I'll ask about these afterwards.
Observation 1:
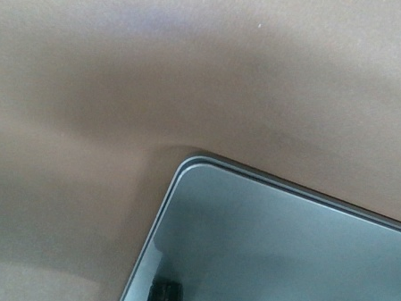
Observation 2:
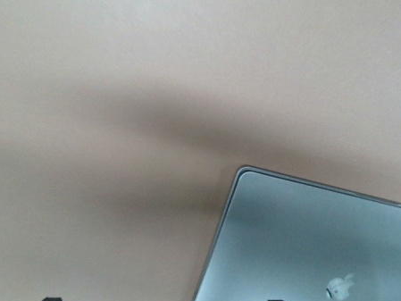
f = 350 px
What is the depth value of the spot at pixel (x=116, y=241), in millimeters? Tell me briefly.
Depth: 357 millimeters.
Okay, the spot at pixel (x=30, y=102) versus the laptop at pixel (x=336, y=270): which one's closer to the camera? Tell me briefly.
The spot at pixel (x=30, y=102) is closest.
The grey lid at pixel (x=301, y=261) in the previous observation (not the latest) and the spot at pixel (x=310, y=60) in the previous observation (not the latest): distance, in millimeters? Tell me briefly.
Looks like 91 millimeters.
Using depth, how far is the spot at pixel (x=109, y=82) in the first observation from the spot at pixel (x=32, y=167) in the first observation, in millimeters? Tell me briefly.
About 48 millimeters apart.
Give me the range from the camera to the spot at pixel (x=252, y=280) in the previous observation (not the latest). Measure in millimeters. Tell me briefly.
163 millimeters from the camera.
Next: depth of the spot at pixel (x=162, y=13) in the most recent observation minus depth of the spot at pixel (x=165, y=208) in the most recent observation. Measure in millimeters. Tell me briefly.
Roughly -54 millimeters.
